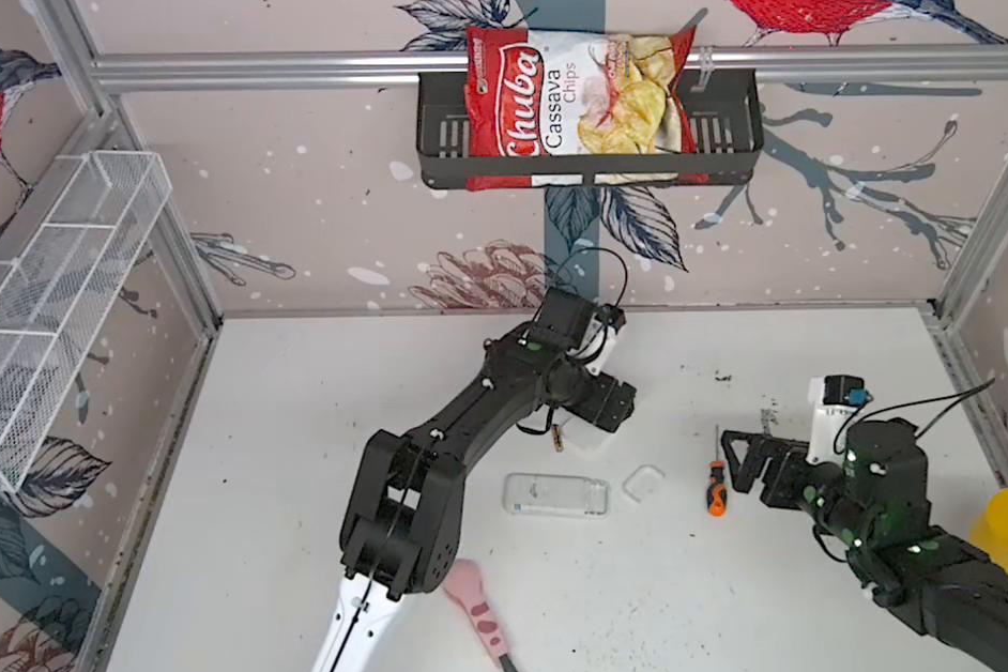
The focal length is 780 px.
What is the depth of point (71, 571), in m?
0.93
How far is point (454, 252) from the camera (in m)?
1.20
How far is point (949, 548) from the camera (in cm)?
64.5
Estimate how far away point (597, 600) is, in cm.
93.0
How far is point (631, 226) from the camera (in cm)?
117.7
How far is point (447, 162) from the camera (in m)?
0.95
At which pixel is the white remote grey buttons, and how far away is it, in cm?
(525, 494), 100.6 cm
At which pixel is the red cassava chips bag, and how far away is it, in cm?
(543, 106), 88.7 cm
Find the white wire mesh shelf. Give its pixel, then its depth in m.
(29, 315), 0.803 m
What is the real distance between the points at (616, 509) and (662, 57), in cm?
55.1
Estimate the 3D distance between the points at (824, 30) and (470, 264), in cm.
58.7
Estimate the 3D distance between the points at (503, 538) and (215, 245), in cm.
63.2
